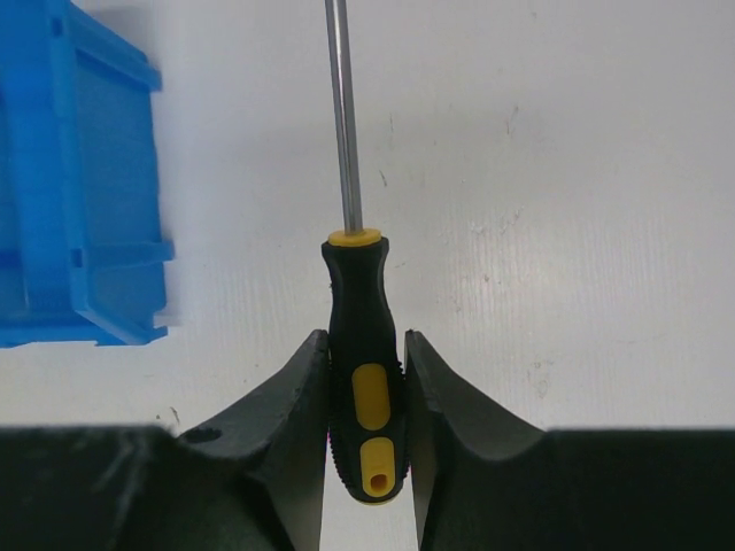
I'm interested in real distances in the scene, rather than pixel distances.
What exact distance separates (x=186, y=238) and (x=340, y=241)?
31.4 centimetres

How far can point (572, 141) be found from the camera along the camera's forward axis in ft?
1.205

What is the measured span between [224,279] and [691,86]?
38.3 cm

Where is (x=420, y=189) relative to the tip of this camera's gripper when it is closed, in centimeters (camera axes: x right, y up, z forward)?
(4.0, 8.5, 23.2)

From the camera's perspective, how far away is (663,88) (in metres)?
0.358

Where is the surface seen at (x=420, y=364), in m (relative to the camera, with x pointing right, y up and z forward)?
(0.012, -0.019, 0.108)

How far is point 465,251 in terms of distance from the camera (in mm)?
382

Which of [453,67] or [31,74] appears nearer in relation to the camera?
[453,67]

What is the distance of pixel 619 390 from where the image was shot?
379 millimetres

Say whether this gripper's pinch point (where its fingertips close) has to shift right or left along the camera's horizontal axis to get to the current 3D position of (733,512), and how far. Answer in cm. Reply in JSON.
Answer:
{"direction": "right", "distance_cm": 2.2}

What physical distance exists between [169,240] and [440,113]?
23.9 centimetres

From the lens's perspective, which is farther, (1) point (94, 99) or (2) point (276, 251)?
(2) point (276, 251)

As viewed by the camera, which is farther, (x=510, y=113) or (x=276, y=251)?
(x=276, y=251)

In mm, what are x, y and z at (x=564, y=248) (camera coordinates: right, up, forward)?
(150, 20, 374)

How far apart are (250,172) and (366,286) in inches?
11.70

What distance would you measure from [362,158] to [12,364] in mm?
353

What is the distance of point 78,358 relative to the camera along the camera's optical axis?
42.4cm

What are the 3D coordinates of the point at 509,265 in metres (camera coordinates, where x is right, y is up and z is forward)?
(0.109, 0.007, 0.379)

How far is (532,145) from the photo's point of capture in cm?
37.0

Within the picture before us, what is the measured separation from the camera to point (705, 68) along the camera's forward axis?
354 millimetres

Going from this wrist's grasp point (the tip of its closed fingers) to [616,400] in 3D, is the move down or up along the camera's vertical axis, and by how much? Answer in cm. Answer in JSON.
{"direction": "down", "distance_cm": 7.8}

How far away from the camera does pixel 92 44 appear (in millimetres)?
315

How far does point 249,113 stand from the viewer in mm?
391

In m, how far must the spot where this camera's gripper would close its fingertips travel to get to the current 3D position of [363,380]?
0.049

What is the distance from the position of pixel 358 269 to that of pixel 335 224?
271 mm

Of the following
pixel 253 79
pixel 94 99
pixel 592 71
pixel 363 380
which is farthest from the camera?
pixel 253 79

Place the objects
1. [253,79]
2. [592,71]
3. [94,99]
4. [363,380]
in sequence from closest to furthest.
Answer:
[363,380] < [94,99] < [592,71] < [253,79]
